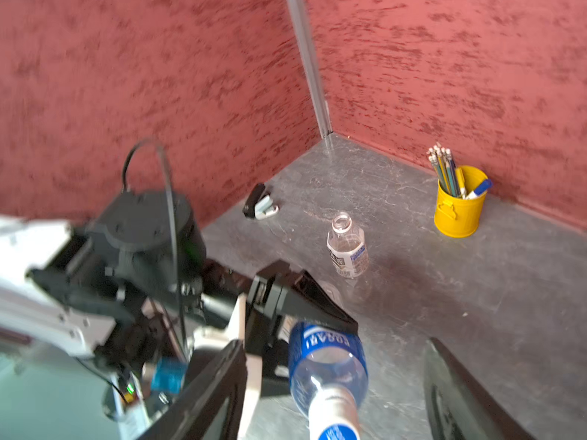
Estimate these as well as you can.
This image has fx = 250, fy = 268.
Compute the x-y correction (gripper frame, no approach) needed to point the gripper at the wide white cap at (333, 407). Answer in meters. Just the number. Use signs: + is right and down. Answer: [0.001, 0.083]
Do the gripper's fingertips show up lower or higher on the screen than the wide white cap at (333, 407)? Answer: higher
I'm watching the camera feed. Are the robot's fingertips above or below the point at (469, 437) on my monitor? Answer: above
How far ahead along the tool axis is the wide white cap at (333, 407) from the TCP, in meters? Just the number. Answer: 0.026
